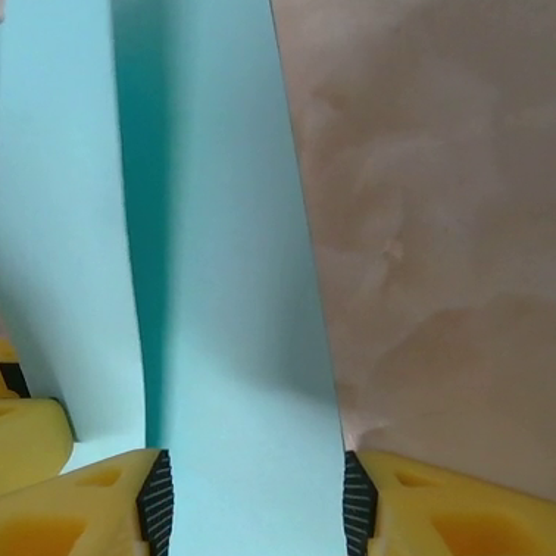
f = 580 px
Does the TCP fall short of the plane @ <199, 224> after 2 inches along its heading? No.
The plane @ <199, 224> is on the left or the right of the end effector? Left.
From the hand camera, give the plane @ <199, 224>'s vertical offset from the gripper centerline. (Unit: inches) Up by 1.3 inches.
